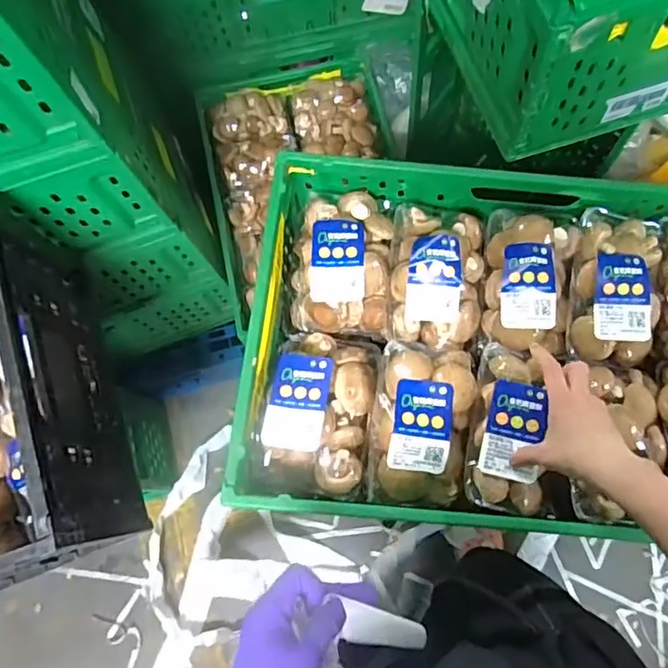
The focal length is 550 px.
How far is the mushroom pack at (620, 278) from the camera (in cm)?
62.7
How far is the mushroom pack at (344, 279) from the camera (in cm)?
64.0
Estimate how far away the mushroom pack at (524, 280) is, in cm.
63.3
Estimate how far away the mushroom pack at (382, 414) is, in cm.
58.7
